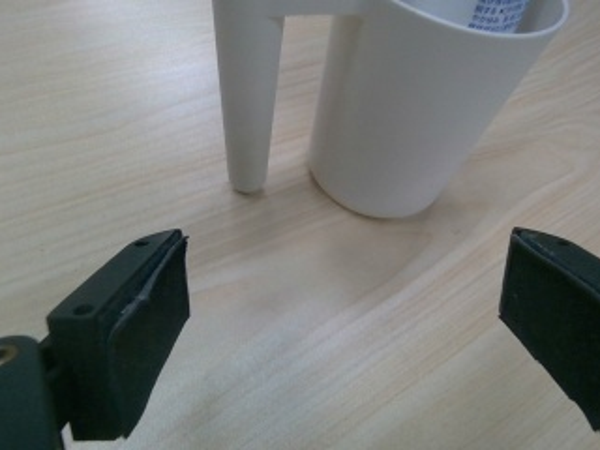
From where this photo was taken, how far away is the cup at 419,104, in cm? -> Around 13.3 centimetres
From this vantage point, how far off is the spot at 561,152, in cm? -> Around 24.0 centimetres
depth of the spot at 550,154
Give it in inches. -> Around 9.3 inches
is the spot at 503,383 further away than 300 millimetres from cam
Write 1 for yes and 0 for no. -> 0
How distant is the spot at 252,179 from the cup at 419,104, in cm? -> Around 8.0 centimetres
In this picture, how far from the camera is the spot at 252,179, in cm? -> Around 18.2 centimetres
